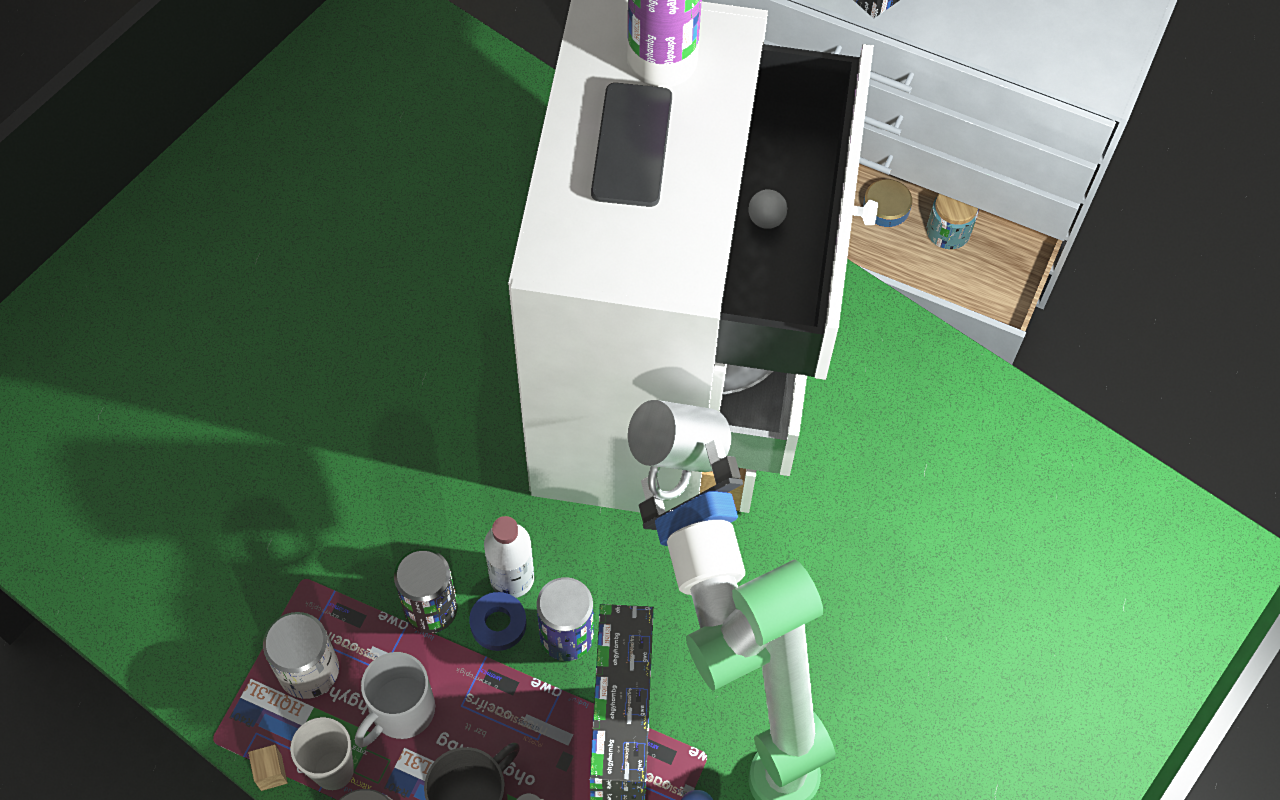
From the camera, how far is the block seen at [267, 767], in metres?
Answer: 2.06 metres
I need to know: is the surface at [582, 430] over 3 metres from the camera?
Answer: no
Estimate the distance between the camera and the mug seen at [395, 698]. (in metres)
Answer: 2.14 metres
